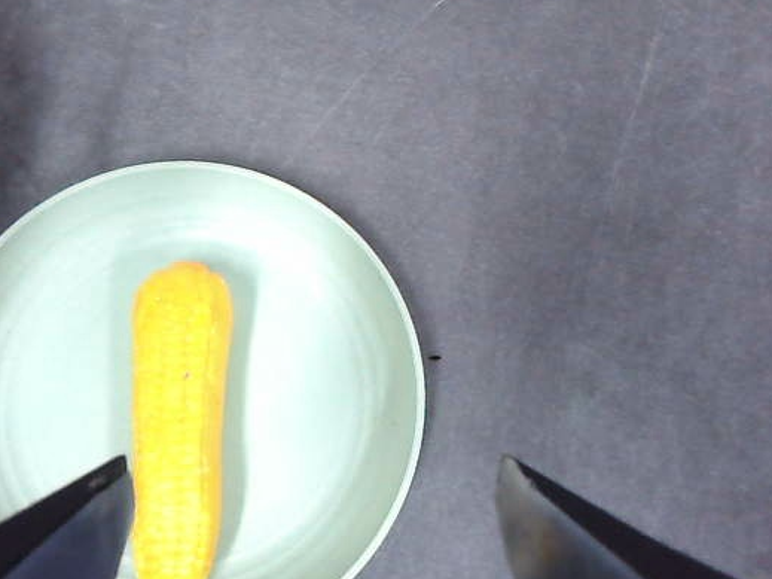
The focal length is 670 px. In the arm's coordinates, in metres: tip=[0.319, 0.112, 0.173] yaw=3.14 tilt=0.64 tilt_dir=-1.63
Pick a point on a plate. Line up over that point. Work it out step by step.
Plate: at (26, 408)
Spot straight below the gripper: (297, 500)
Error right in the image ≈ -0.117 m
Error up in the image ≈ 0.037 m
Image right, in the arm's axes = (cos(yaw), sin(yaw)) = (cos(3.14), sin(3.14)) = (-1.000, 0.002)
Image up, in the arm's axes = (-sin(yaw), cos(yaw)) = (-0.002, -1.000)
Move = error right × image right + error up × image up = -0.117 × (-1.000, 0.002) + 0.037 × (-0.002, -1.000) = (0.117, -0.037) m
Target = tip + move = (0.319, 0.112) + (0.117, -0.037) = (0.436, 0.075) m
Distance to move = √(0.117² + (-0.037)²) = 0.123 m
Lined up before the move (within 0.02 m)? 0.123 ≥ 0.02, so no
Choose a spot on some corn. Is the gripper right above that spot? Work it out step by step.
Corn: at (183, 304)
Spot straight below the gripper: (297, 500)
Error right in the image ≈ -0.047 m
Error up in the image ≈ 0.073 m
Image right, in the arm's axes = (cos(yaw), sin(yaw)) = (cos(3.14), sin(3.14)) = (-1.000, 0.002)
Image up, in the arm's axes = (-sin(yaw), cos(yaw)) = (-0.002, -1.000)
Move = error right × image right + error up × image up = -0.047 × (-1.000, 0.002) + 0.073 × (-0.002, -1.000) = (0.047, -0.073) m
Target = tip + move = (0.319, 0.112) + (0.047, -0.073) = (0.366, 0.039) m
Distance to move = √(0.047² + (-0.073)²) = 0.087 m
Lined up (within 0.02 m)? 0.087 ≥ 0.02, so no
